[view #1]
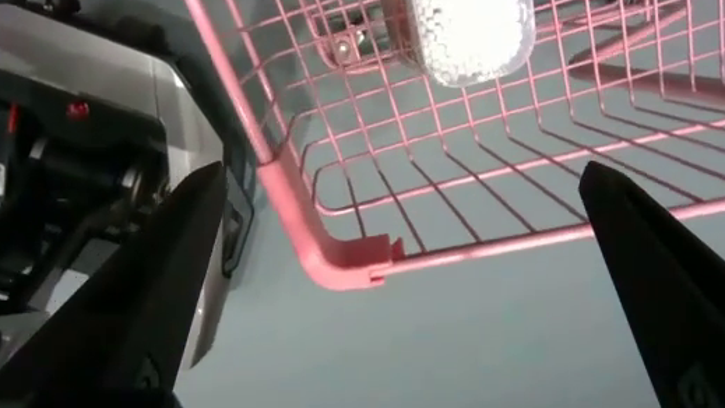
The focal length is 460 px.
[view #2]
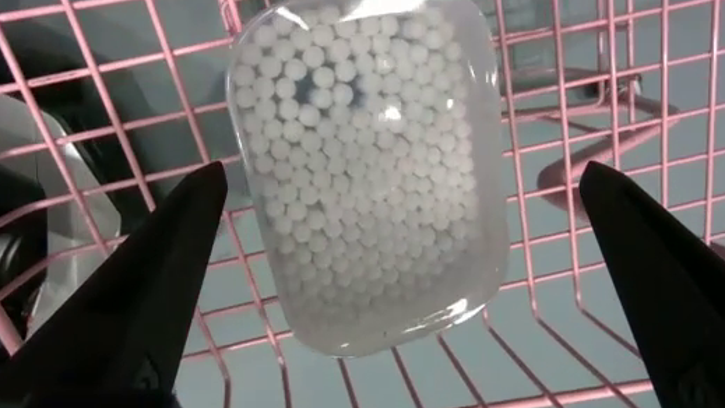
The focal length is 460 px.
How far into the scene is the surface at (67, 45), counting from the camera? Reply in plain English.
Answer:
The camera is separated from the surface at (67, 45) by 74.1 cm.
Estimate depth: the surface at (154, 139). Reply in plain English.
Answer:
From where the picture was taken, the surface at (154, 139) is about 79.4 cm away.
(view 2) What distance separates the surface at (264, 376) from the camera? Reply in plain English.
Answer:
Along the camera's viewing axis, the surface at (264, 376) is 97.6 cm out.
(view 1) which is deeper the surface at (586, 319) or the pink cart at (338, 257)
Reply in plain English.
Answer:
Checking the surface at (586, 319) against the pink cart at (338, 257), the farther from the camera turns out to be the surface at (586, 319).
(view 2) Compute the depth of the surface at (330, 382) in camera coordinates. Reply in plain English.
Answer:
The image puts the surface at (330, 382) at a depth of 98.1 cm.
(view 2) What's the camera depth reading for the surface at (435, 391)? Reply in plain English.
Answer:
Measured from the camera, the surface at (435, 391) is 100.5 cm away.
